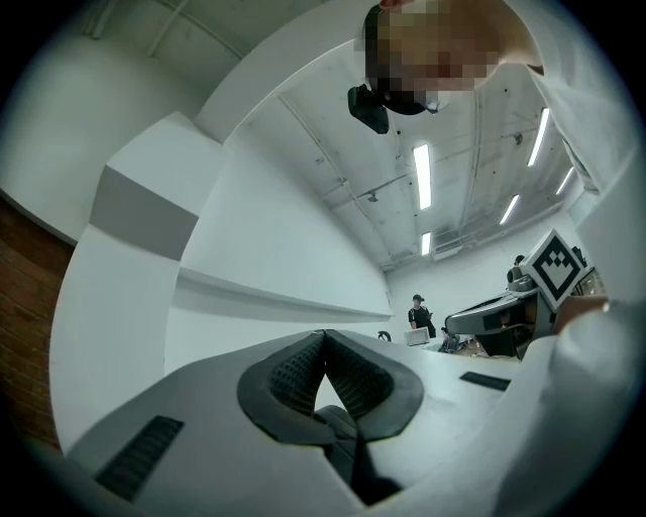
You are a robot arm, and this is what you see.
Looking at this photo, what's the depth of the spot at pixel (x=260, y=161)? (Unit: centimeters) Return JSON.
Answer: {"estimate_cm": 124.1}
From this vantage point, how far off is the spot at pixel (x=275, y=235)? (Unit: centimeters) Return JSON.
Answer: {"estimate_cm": 110.3}
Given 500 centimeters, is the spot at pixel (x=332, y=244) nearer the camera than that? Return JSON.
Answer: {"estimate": true}
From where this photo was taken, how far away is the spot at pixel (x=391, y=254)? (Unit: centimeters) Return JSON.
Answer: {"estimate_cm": 458.8}
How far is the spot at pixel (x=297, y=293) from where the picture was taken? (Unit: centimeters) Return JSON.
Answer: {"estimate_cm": 109.6}
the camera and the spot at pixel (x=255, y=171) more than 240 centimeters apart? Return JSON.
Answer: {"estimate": false}
